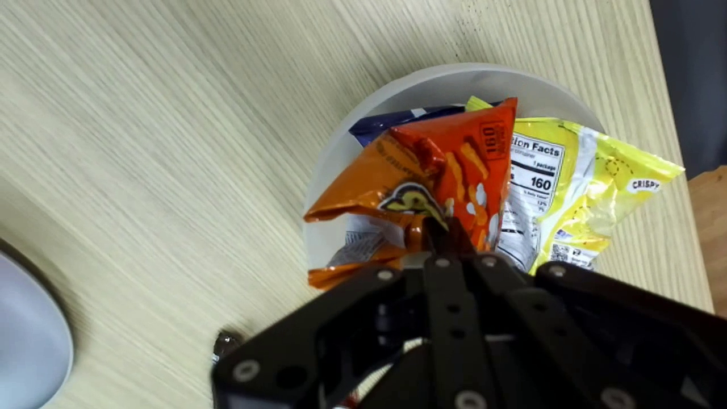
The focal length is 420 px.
depth of the shiny yellow snack bag at column 585, row 187 ... 23 cm
the spot at pixel column 430, row 363 z distance from camera ... 8 cm
the spot at pixel column 167, row 380 depth ... 42 cm
